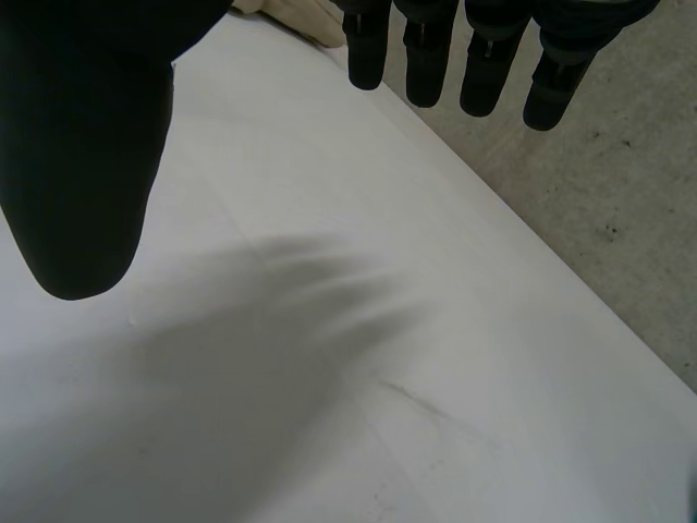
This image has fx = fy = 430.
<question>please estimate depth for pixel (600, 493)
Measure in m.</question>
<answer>About 0.256 meters.</answer>
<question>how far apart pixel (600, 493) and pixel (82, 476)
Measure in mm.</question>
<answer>About 278 millimeters.</answer>
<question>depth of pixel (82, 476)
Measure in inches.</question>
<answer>About 4.7 inches.</answer>
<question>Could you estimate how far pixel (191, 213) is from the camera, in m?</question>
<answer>About 0.221 meters.</answer>
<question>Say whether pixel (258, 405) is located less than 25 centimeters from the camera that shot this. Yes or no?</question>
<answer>Yes.</answer>
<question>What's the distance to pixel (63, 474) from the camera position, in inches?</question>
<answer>About 4.6 inches.</answer>
